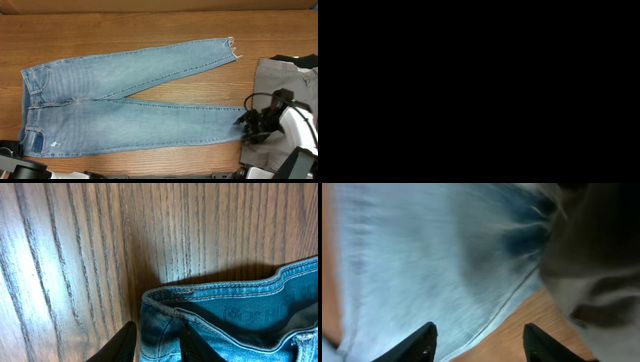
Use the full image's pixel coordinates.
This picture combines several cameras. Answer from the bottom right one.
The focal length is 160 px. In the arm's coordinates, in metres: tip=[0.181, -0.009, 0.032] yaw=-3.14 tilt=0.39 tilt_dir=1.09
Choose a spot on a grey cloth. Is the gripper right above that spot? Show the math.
Grey cloth: at (601, 272)
Where the gripper would land: (489, 282)
Gap right in the image ≈ 0.061 m
Gap up in the image ≈ 0.031 m
Image right, in the arm's axes = (cos(yaw), sin(yaw)) = (cos(-3.14), sin(-3.14)) = (-1.000, -0.002)
Image up, in the arm's axes = (-sin(yaw), cos(yaw)) = (0.002, -1.000)
Move = gap right * image right + gap up * image up = 0.061 * (-1.000, -0.002) + 0.031 * (0.002, -1.000) = (-0.061, -0.031) m
Target = tip + move = (0.181, -0.009) + (-0.061, -0.031) = (0.120, -0.040) m
Distance to move = sqrt((-0.061)^2 + (-0.031)^2) = 0.068 m
Lined up (within 0.02 m)? 0.068 >= 0.02, so no
